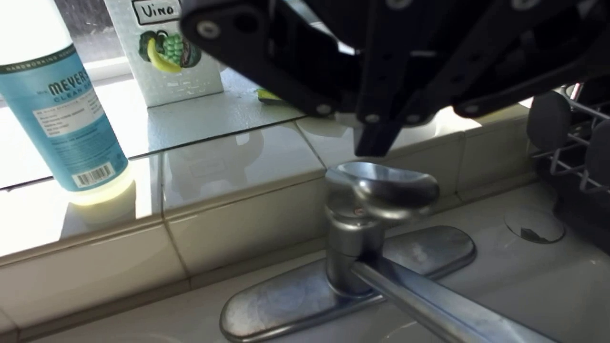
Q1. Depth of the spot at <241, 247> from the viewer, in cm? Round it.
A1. About 31 centimetres.

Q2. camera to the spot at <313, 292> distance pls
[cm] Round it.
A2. 28 centimetres from the camera.

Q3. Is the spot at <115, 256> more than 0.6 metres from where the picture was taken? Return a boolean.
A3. false

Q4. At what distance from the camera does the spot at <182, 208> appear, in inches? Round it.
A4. It's 11 inches away.

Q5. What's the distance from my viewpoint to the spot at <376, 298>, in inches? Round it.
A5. Estimated at 11 inches.

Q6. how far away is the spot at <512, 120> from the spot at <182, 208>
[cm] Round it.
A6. Somewhere around 31 centimetres.

